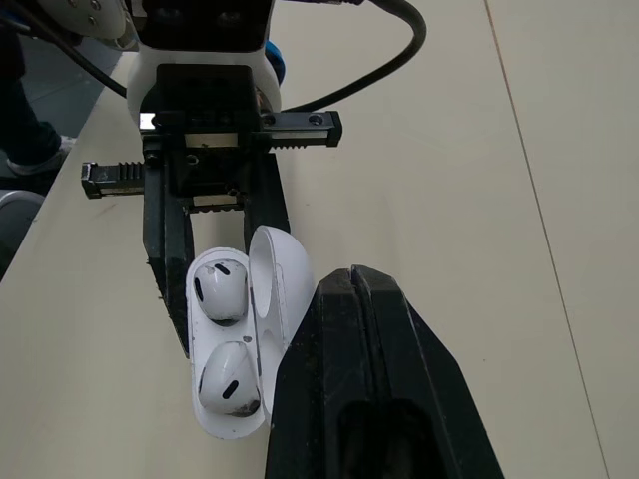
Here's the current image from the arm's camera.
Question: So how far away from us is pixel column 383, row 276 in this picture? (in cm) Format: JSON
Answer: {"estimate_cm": 8.6}

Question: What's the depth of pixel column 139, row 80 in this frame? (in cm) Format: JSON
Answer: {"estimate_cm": 14.4}

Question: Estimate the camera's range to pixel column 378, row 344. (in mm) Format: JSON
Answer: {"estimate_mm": 66}

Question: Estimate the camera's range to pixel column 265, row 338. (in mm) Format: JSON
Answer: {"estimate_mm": 98}

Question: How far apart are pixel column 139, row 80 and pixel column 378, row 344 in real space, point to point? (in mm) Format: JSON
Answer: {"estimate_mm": 136}

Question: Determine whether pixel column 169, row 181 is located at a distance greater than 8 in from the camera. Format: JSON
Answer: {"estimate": false}

